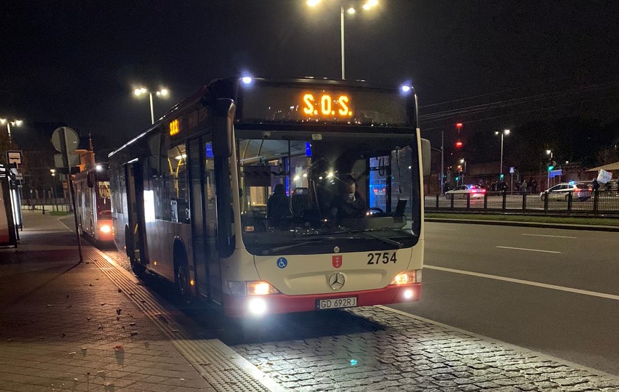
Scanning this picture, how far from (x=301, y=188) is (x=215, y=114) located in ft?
4.66

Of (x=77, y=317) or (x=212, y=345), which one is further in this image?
(x=77, y=317)

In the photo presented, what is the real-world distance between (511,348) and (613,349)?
48.1 inches

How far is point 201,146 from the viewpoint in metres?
6.04

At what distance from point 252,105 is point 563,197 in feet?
76.0

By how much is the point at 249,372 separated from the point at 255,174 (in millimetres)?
2229

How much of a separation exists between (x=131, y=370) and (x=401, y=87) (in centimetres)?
466

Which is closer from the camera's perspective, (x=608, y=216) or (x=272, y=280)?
(x=272, y=280)

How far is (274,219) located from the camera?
18.0 feet

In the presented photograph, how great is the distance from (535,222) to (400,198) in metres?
17.5

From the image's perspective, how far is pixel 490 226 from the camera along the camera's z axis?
69.7 ft

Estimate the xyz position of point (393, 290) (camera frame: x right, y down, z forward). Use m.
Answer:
(1.10, 1.25, 5.94)

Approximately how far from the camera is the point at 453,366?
478cm

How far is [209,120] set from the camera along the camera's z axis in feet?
18.8

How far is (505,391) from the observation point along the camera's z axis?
163 inches

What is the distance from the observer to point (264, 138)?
17.9 ft

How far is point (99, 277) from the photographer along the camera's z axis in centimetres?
1017

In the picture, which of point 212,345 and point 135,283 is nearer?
point 212,345

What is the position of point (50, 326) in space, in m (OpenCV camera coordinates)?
(-3.57, 1.80, 6.24)

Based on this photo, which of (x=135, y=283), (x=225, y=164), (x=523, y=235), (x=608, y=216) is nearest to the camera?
(x=225, y=164)

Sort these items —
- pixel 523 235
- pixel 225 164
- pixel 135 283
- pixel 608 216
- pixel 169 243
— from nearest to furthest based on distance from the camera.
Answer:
pixel 225 164 < pixel 169 243 < pixel 135 283 < pixel 523 235 < pixel 608 216

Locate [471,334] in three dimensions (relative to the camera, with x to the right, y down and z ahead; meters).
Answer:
(2.08, 1.78, 5.78)

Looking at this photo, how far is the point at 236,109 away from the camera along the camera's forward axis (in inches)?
208
